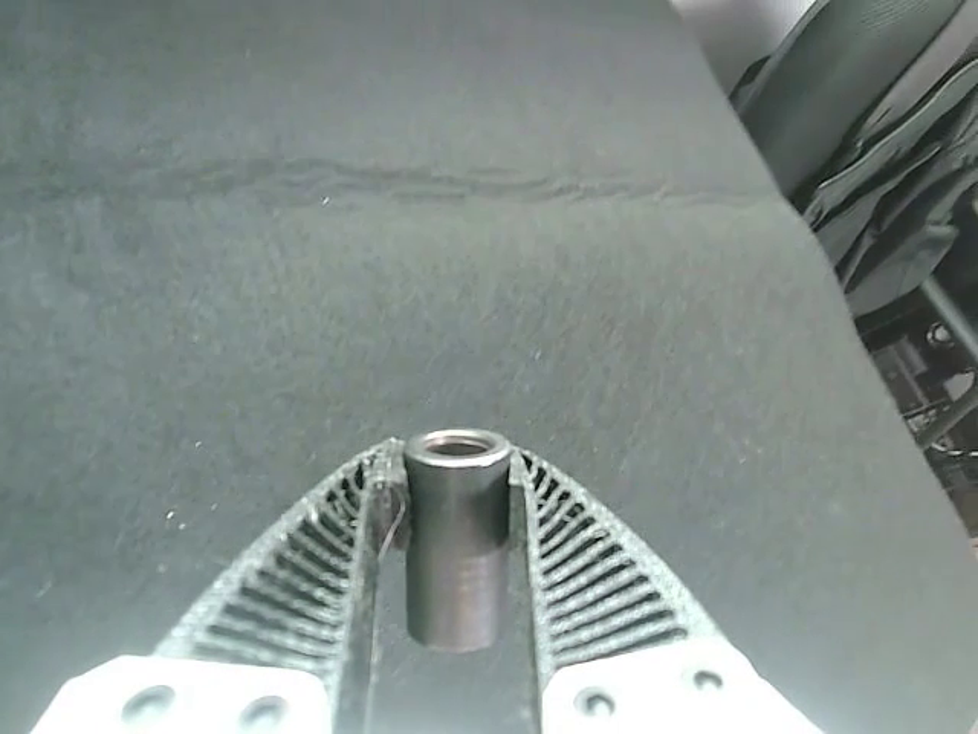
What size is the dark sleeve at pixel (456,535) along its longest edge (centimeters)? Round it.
4

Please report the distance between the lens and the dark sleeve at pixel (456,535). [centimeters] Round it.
13

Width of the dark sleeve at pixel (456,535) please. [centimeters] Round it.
2

